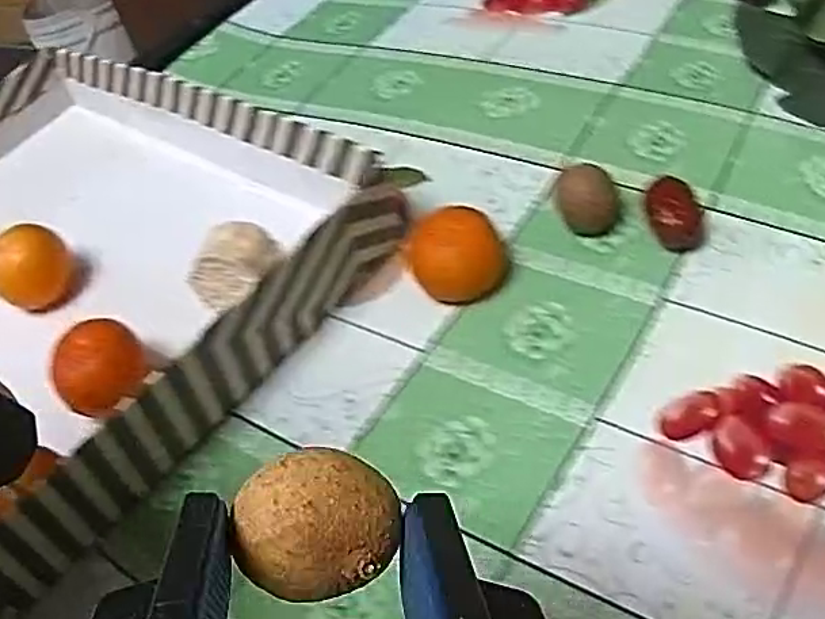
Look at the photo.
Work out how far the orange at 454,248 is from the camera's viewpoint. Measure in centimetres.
25.5 cm

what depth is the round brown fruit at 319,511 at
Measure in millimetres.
113 mm

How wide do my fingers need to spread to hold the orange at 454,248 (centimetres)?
3.0 cm

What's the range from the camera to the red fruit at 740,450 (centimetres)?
19.8 cm

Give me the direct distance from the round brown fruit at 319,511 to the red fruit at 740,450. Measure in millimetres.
143 mm

